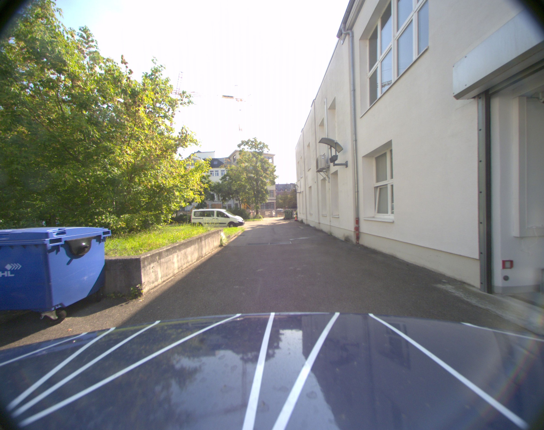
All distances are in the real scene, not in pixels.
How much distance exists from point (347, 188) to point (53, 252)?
8.39 meters

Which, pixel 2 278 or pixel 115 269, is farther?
pixel 115 269

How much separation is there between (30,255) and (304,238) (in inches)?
393

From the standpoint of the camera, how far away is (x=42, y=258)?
7.99ft

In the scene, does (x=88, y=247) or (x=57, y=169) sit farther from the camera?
(x=57, y=169)

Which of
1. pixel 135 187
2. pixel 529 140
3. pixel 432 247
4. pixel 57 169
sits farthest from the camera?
pixel 135 187

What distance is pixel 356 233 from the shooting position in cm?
735

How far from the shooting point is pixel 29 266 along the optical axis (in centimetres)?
236

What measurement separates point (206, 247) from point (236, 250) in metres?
1.68

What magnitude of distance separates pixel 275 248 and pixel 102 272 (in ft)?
19.5

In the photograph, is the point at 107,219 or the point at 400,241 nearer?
the point at 400,241

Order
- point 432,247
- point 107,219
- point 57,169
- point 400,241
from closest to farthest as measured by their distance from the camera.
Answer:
point 432,247 → point 400,241 → point 57,169 → point 107,219

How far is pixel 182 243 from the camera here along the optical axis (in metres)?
5.70

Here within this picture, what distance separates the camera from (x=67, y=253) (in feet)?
8.94

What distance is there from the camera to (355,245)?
7643 mm

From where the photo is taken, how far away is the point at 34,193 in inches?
226

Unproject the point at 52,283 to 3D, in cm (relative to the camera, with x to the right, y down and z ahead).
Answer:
(-296, 89, 256)

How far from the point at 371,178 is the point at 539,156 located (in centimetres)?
408

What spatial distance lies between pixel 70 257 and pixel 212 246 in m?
5.02

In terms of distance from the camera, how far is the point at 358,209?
7.34 meters

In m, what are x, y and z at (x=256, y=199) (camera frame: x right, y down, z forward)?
(-2.91, -3.15, 34.17)

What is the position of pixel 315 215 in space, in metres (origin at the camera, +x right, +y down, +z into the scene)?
(3.09, -0.09, 14.00)

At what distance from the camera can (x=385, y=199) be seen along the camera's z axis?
22.5 feet
